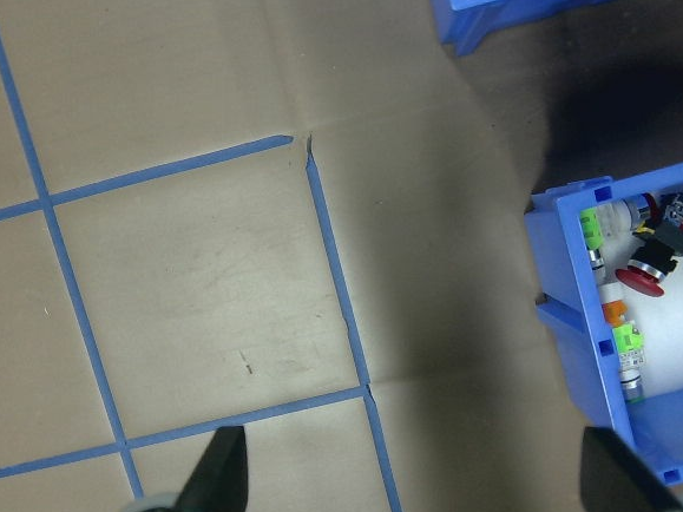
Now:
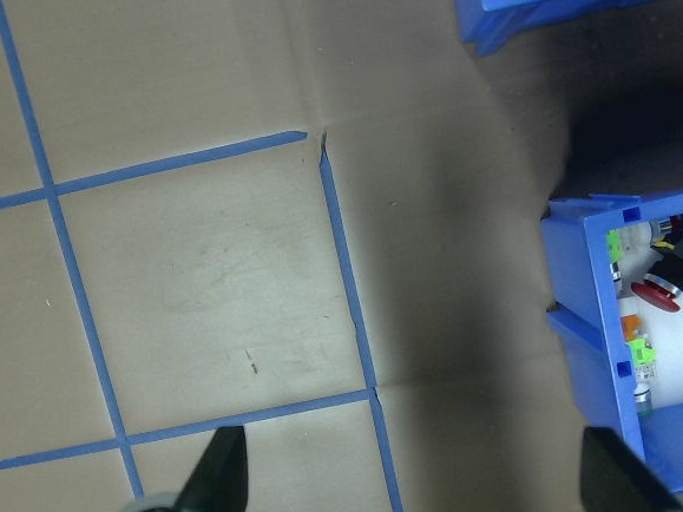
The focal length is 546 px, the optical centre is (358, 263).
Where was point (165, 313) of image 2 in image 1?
[161, 317]
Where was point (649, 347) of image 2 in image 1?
[636, 333]
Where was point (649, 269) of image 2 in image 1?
[632, 255]
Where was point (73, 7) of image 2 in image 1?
[64, 23]
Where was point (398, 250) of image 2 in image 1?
[386, 248]
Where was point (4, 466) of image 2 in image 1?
[7, 474]
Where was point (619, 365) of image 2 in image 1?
[601, 344]
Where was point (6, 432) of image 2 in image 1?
[8, 440]
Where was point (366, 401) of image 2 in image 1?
[360, 398]
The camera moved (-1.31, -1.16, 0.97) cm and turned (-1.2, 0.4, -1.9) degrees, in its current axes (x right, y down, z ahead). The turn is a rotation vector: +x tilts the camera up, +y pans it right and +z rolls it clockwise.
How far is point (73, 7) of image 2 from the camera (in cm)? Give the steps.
In image 1: (64, 23)
Lens distortion: small
With the camera's turn undone = (64, 23) rotated by (1.2, -0.4, 1.9) degrees = (65, -2)
Shift in y = -2 - 7 = -9 px, too small to triangulate
Depth by eye ~ 46.0 cm
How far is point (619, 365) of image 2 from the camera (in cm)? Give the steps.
In image 1: (601, 344)
Lens distortion: small
With the camera's turn undone = (601, 344) rotated by (1.2, -0.4, 1.9) degrees = (593, 340)
Shift in x = 593 - 619 = -26 px
Pixels from centre = 593 - 358 = 235 px
Depth = (focal length * move right - pixels from centre * move ahead) / shift = (546 * (-1.31) - 235 * 0.97) / (-26) = (-715.26 - 227.95) / (-26) = -943.21 / (-26) = 36.3 cm
